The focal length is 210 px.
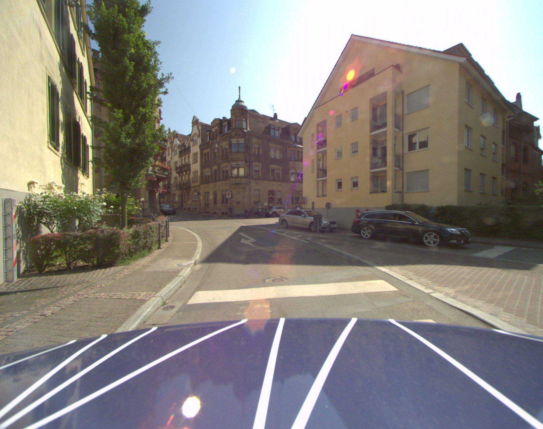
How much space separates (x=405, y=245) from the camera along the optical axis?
30.0 feet

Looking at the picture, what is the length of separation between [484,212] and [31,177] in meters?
16.8

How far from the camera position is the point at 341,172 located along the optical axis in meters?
17.9

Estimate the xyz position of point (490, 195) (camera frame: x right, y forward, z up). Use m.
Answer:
(17.12, 15.66, 1.48)

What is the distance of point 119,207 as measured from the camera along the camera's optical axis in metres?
9.87

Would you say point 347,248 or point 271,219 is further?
point 271,219

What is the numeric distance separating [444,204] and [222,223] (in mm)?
17152

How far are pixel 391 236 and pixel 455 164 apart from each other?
7.67 meters

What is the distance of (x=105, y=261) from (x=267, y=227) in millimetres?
12699

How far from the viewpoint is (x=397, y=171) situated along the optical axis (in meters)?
14.9

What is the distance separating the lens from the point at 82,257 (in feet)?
16.6

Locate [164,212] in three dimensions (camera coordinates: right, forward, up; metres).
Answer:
(-14.85, 30.74, 0.32)

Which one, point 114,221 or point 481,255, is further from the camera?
point 114,221

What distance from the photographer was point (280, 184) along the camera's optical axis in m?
33.4

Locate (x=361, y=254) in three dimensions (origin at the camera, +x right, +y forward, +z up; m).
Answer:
(3.06, 7.08, -1.33)

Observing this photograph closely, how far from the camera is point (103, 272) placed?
533cm

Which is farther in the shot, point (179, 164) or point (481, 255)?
point (179, 164)

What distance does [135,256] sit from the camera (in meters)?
6.28

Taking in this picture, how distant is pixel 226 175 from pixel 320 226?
2436cm

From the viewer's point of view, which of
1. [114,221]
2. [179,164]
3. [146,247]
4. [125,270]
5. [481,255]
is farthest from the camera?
[179,164]

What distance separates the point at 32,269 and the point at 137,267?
1810mm

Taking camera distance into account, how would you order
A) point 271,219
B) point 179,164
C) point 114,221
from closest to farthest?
1. point 114,221
2. point 271,219
3. point 179,164

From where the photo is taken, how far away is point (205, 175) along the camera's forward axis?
36.8 metres
